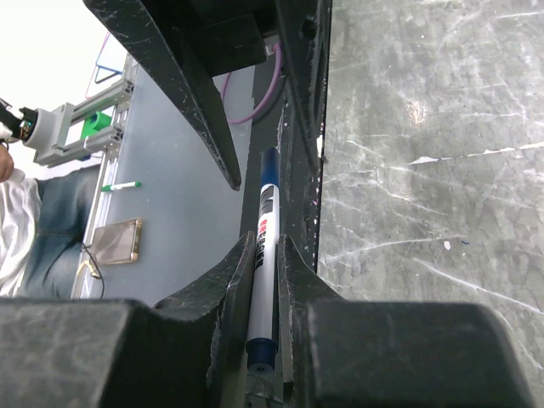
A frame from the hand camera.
Q1. Estimate, in the real 3D scene, the distance from the spot at (402, 122) to the spot at (257, 33). Answer in a sentence.
A1. A string stretched from the spot at (402, 122) to the spot at (257, 33) would measure 0.226 m.

Q2. Estimate the true distance between the spot at (102, 343) and the spot at (86, 275). Answer in a sentence.
A2. A straight line from the spot at (102, 343) to the spot at (86, 275) would be 0.739 m long.

Q3. What's the depth to the spot at (402, 122)? Answer in a sentence.
A3. The camera is separated from the spot at (402, 122) by 0.358 m.

Q4. Check whether the distance from the camera to the spot at (303, 173) exceeds 0.21 m.
A4. yes

